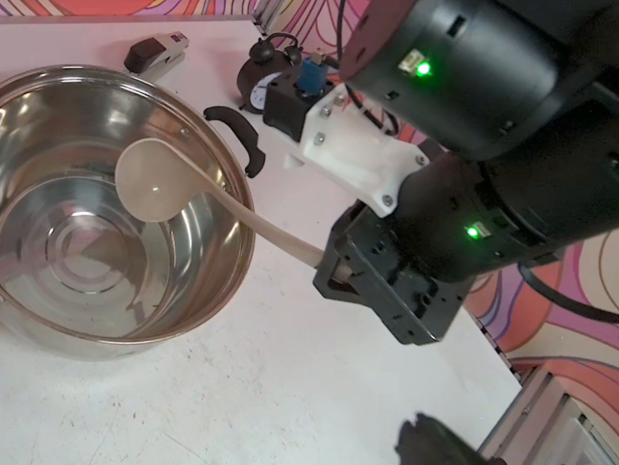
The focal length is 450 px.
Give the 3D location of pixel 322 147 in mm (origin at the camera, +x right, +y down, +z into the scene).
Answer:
(5, -46, 264)

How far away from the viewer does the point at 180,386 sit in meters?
0.420

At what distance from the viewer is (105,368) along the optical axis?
0.383 m

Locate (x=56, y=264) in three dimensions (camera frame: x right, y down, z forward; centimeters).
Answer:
(-24.5, 3.2, 39.3)

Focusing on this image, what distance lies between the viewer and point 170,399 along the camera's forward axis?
0.408m

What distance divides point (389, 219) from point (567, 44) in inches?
4.37

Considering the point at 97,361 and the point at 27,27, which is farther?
the point at 27,27

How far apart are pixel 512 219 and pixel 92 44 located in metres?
0.576

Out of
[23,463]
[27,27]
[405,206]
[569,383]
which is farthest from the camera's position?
[569,383]

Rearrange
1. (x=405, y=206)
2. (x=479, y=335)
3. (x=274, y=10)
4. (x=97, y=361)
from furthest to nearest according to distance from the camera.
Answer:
(x=274, y=10)
(x=479, y=335)
(x=97, y=361)
(x=405, y=206)

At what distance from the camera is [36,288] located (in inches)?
14.63

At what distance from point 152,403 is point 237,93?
18.14 inches

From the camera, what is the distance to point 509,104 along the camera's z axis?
169mm

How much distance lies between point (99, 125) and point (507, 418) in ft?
1.989

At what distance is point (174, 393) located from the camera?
41.4 cm

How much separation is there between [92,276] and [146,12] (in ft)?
1.603

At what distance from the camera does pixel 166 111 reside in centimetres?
43.0

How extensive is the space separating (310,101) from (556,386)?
0.666 meters

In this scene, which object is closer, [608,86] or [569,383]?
[608,86]

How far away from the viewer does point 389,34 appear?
0.515 feet

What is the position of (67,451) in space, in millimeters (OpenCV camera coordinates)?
(-194, 166, 336)

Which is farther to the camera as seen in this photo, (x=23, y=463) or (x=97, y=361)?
(x=97, y=361)

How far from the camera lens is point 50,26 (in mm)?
532
